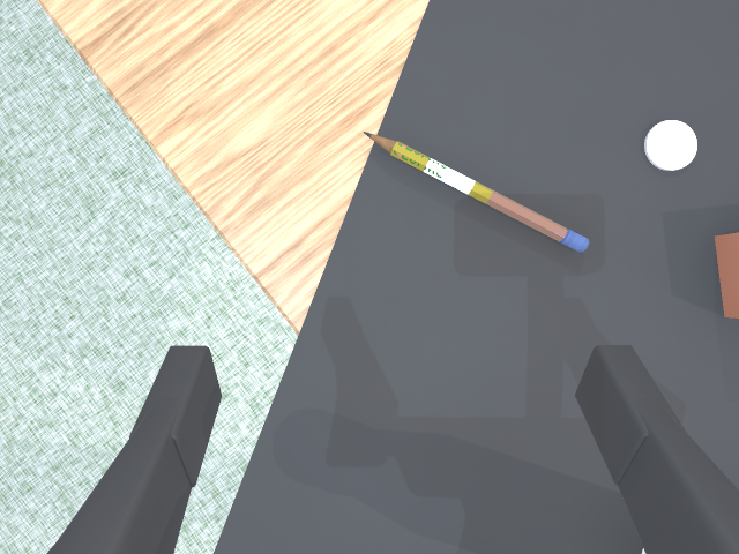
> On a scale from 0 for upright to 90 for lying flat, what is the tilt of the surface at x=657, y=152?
~90 degrees.
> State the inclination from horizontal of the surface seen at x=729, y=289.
~90 degrees.
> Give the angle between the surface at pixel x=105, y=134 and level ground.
~0 degrees.
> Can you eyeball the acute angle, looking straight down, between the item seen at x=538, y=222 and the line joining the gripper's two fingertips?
~28 degrees.
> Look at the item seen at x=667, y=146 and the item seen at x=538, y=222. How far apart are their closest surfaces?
~47 millimeters.
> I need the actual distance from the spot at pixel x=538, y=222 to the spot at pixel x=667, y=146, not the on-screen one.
~70 millimeters.
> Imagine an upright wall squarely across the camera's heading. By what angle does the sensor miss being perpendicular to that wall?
~2 degrees.
